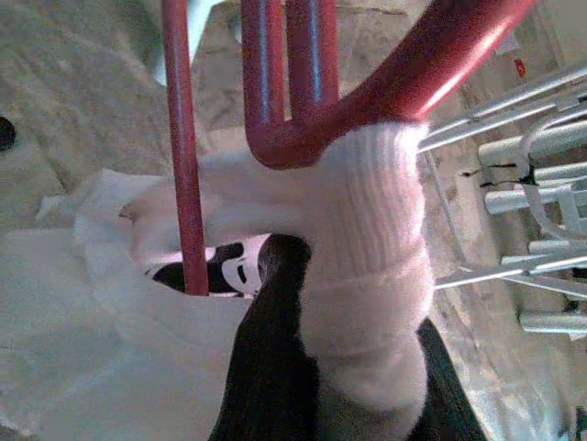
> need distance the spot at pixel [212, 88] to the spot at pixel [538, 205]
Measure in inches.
29.1 in
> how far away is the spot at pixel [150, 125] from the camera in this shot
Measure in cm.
76.9 cm
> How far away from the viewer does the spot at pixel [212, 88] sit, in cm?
85.6 cm
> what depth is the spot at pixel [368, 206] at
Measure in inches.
2.4 in
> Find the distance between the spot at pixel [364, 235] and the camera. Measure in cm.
6.1 cm
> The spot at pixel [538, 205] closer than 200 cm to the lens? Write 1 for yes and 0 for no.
1
